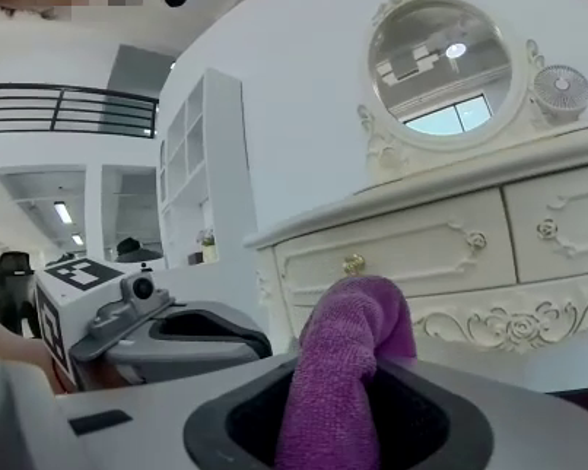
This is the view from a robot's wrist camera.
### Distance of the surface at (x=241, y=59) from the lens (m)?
1.350 m from the camera.

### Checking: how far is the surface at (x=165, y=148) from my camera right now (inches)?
It's roughly 65.2 in from the lens.

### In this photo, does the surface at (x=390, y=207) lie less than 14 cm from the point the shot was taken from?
no

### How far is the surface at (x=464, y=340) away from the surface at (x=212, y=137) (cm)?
Best guess: 132.9 cm.

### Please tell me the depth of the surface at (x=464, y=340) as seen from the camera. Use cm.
The surface at (x=464, y=340) sits about 20.7 cm away.

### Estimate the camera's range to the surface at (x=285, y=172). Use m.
Looks like 1.046 m.

